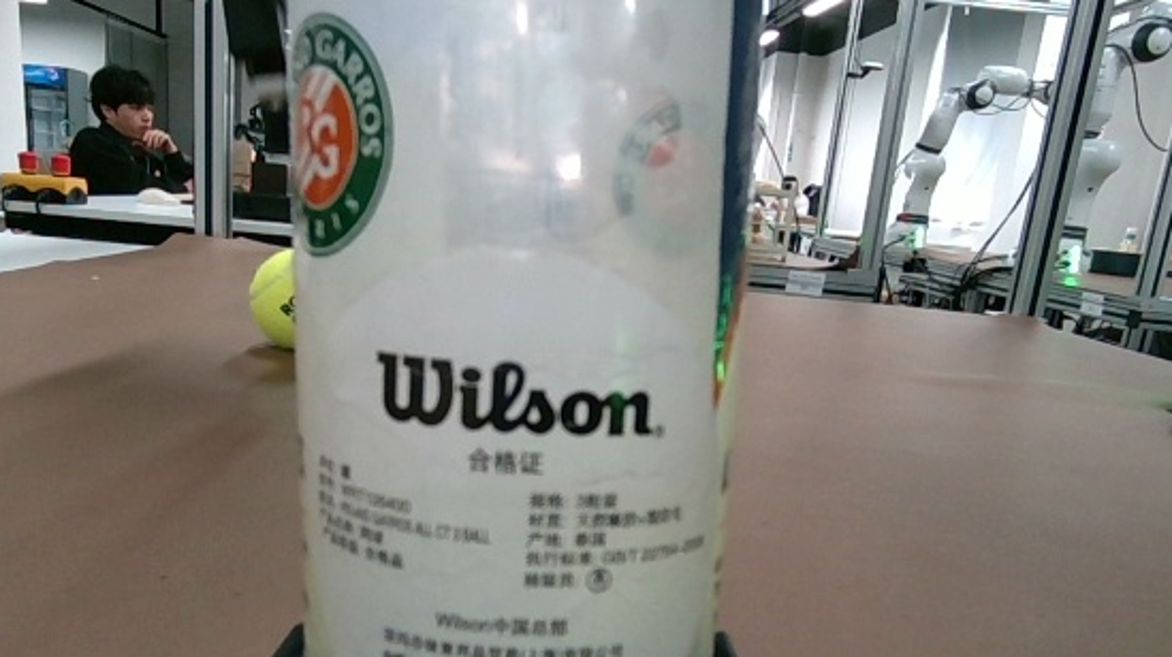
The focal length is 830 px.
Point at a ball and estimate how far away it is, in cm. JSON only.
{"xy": [272, 295], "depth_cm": 53.2}
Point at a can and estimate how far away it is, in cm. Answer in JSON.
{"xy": [515, 289], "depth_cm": 9.5}
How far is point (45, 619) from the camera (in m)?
0.216
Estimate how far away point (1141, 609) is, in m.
0.284
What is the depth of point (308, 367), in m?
0.109
